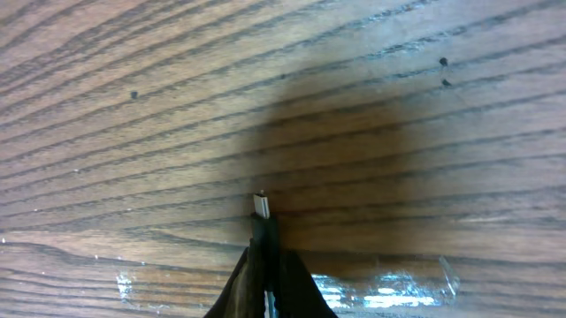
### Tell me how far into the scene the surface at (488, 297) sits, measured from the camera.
~88 millimetres

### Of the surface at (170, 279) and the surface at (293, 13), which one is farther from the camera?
the surface at (170, 279)

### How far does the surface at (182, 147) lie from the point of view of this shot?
~107 millimetres

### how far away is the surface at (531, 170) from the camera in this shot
~81 millimetres

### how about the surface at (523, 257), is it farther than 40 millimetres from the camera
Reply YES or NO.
YES

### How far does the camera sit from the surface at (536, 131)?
~79 millimetres

